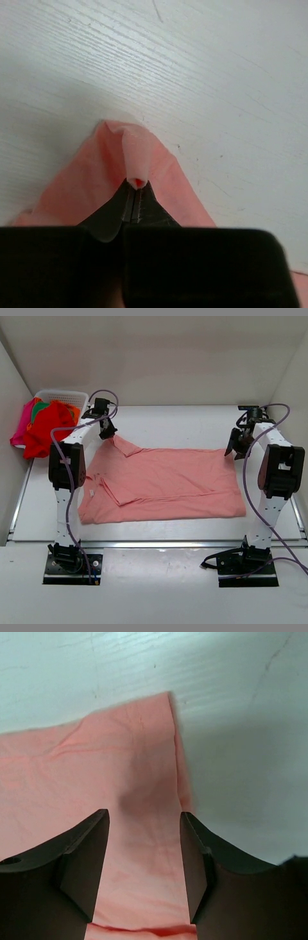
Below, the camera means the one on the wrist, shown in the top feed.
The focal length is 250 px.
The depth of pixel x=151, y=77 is 16.3 centimeters.
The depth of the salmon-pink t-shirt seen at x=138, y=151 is 16.5 centimeters.
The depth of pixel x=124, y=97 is 16.1 centimeters.
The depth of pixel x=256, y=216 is 21.9 centimeters.
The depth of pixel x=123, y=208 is 9.7 centimeters.
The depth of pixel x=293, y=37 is 18.2 centimeters.
